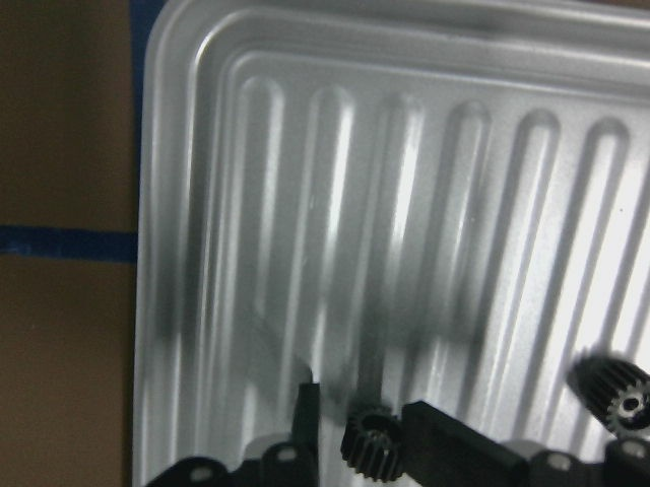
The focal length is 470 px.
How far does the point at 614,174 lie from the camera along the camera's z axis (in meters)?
0.138

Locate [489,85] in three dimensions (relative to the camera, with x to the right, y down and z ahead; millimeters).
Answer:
(46, -45, 134)

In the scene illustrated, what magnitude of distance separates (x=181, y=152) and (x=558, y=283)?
12.1cm

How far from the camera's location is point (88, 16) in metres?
0.133

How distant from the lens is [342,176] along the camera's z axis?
141 mm

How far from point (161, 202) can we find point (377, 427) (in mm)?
96

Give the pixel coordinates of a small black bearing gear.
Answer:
[372,447]

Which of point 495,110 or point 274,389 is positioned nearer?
point 495,110

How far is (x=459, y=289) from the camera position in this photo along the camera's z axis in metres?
0.148

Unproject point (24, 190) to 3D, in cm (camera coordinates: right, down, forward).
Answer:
(-9.3, -1.6, 14.5)

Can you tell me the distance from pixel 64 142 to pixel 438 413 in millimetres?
135

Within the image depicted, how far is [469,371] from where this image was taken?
154 mm

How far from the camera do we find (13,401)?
0.162 m

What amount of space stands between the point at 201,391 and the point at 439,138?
11.1cm

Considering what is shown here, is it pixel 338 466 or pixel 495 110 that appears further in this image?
pixel 338 466

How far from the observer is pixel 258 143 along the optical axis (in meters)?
0.139

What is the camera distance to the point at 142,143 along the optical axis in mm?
139

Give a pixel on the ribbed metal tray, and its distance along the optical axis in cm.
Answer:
(203,254), 14.7 cm
